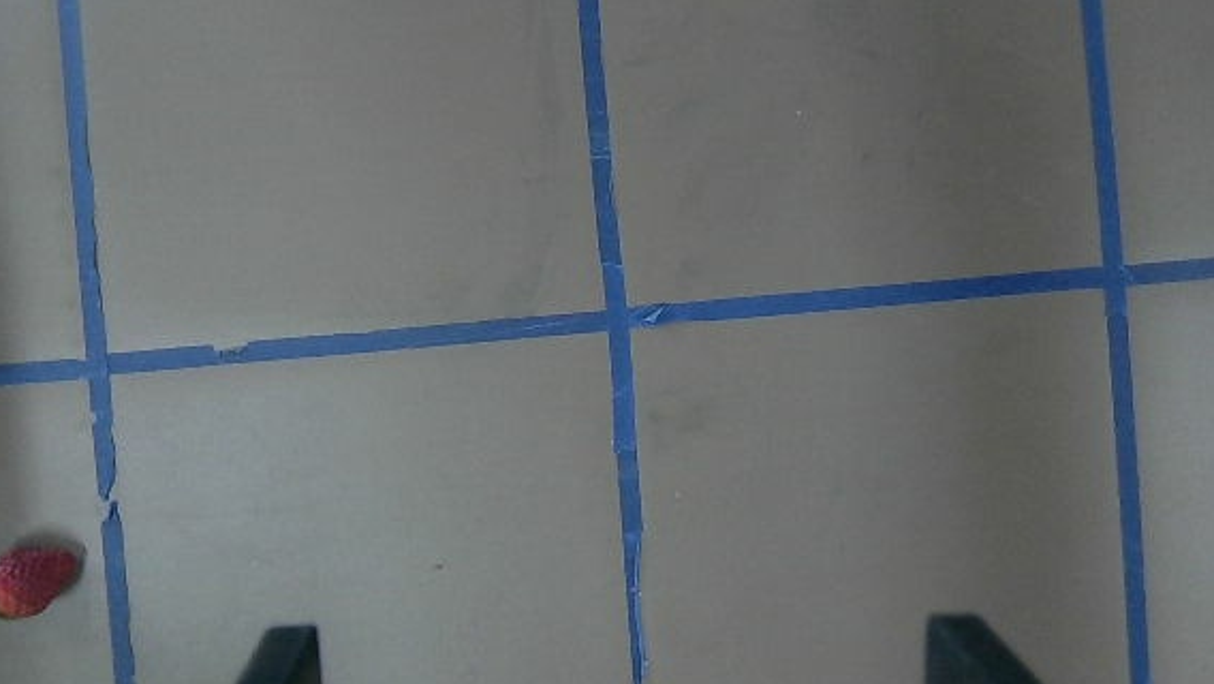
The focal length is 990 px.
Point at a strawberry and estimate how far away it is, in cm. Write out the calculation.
Pixel: (28, 576)
Edge pixels: (6, 551), (50, 600)
Size in the image = sqrt((50 - 6)^2 + (600 - 551)^2) = 66 px
Physical size: about 3.0 cm
Depth = focal length * physical size / size in the image = 990 * 3.0 / 66 = 45.0 cm
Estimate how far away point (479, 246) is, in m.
0.462
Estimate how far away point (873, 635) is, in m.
0.467
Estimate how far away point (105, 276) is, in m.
0.461
